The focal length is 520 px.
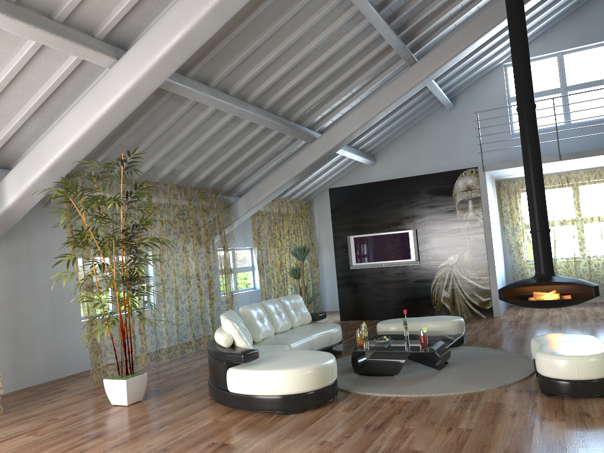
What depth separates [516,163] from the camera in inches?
347

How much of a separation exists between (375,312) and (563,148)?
188 inches

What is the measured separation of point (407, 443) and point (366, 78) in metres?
5.97

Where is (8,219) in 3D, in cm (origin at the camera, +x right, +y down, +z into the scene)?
(-319, -7, 568)

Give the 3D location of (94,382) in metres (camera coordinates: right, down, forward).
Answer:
(-3.47, 2.60, 8.73)

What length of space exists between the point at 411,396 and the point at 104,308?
7374 millimetres

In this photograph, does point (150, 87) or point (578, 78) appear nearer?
point (150, 87)

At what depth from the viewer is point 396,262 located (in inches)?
381

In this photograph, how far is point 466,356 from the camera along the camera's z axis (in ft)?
19.5

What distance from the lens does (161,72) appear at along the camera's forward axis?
4.78m

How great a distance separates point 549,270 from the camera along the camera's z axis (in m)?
6.64

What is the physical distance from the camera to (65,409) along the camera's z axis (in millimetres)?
5154

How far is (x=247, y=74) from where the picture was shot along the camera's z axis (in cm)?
651

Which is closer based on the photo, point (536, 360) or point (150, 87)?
point (536, 360)

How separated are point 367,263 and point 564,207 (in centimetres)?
788

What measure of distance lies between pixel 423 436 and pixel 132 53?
13.0 feet

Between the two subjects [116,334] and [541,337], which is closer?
[541,337]

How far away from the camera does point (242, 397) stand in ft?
14.8

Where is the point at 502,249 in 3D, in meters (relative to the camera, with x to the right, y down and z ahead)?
(3.98, 0.46, 10.37)

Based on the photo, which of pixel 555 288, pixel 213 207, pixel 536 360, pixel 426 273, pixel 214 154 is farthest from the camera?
pixel 213 207

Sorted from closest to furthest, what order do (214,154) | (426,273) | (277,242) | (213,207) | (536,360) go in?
(536,360) < (214,154) < (426,273) < (213,207) < (277,242)

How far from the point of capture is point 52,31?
420 cm

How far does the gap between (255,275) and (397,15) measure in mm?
6416
